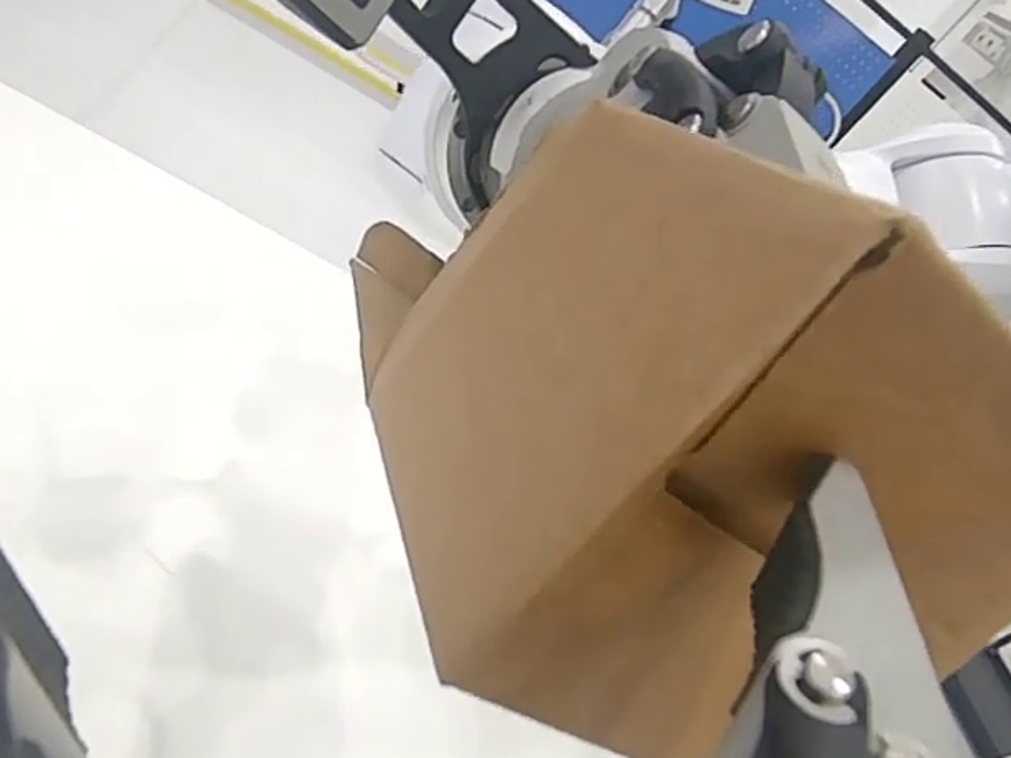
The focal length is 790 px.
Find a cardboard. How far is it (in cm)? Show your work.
Location: (617, 388)
Edges: (431, 642), (925, 232)
Size in the image = √((925 − 431)² + (642 − 232)²) = 642 px
Physical size ≈ 8.3 cm
Distance from the camera = focal length × physical size ÷ size in the image = 790 × 8.3 ÷ 642 = 10.2 cm
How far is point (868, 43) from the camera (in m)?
2.686
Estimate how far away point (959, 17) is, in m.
4.406
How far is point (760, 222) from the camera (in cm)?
9.9
